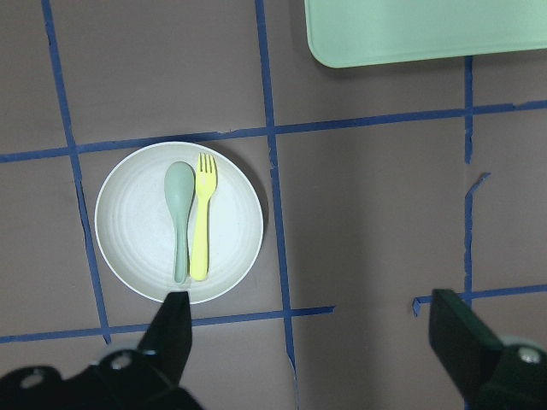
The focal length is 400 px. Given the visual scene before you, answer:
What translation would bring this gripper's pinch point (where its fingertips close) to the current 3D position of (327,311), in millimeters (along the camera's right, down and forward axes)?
(52, 105, 375)

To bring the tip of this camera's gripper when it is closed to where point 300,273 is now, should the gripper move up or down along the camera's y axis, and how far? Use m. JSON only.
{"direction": "down", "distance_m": 0.053}

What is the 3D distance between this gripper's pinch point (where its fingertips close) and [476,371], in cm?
6.6

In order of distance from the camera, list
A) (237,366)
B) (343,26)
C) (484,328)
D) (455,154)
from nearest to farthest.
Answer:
(484,328), (343,26), (455,154), (237,366)

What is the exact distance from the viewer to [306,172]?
0.499 meters

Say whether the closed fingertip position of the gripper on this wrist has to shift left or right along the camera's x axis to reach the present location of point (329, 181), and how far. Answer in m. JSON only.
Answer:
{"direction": "right", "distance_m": 0.050}

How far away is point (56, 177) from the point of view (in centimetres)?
49.4

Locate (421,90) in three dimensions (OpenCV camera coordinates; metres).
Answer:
(0.170, -0.137, 0.482)

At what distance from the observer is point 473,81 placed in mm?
482

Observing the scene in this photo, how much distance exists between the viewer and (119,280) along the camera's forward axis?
52.3 cm

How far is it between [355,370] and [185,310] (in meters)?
0.477

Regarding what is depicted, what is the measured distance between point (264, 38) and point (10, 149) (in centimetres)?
33.6

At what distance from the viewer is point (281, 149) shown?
49.4cm

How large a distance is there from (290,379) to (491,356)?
0.491 m

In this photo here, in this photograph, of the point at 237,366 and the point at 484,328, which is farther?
the point at 237,366

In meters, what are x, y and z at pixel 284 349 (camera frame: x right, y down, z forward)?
(0.005, 0.199, 0.543)

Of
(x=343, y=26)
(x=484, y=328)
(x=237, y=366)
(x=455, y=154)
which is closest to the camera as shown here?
(x=484, y=328)

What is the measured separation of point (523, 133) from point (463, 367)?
0.471 m

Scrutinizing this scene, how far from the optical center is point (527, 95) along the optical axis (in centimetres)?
48.6

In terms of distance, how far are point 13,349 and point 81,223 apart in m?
0.204

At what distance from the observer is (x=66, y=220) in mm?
505

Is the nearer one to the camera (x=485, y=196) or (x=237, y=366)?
(x=485, y=196)

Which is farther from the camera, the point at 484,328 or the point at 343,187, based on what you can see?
the point at 343,187

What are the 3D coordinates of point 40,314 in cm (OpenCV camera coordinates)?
(-31.7, 14.7, 52.7)

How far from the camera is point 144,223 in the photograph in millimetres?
506

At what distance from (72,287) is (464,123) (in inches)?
21.31

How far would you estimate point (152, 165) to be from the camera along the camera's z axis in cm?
48.7
